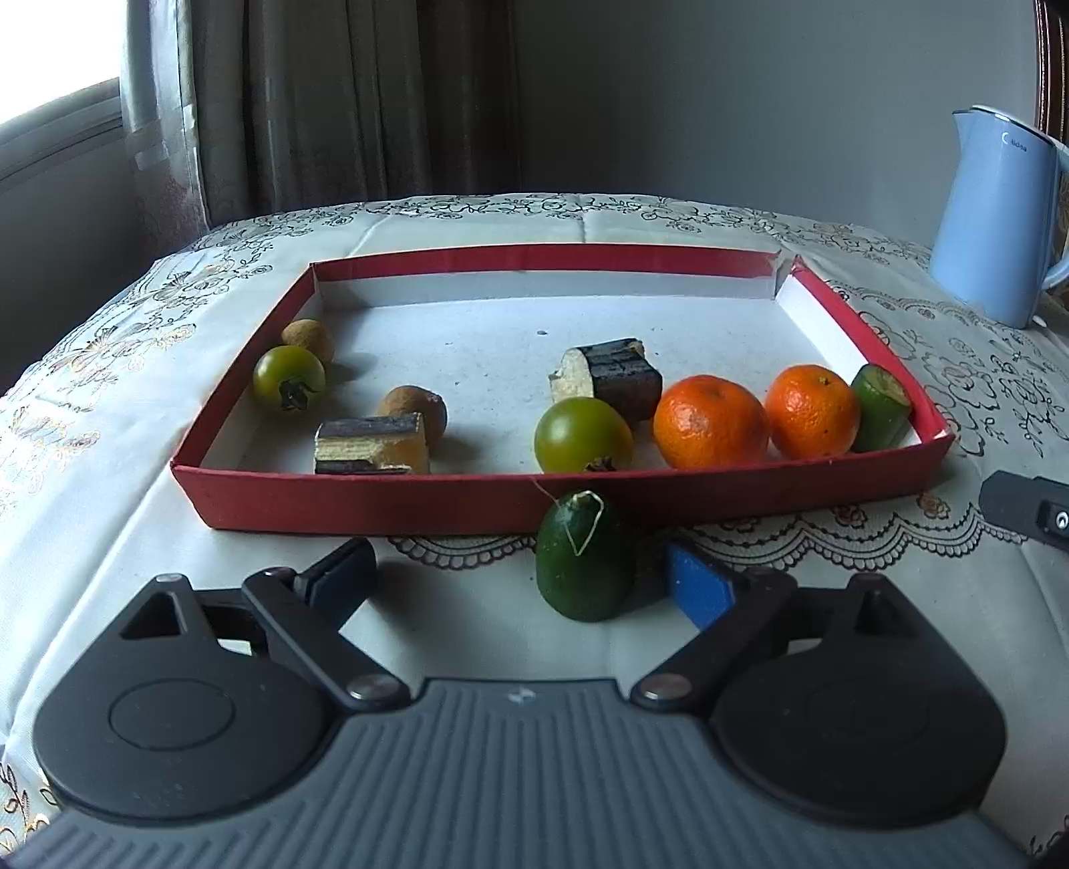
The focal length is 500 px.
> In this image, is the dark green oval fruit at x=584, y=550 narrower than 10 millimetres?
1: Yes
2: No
2
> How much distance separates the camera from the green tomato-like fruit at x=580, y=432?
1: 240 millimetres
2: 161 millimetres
2
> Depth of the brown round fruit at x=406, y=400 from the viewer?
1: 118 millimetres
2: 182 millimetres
2
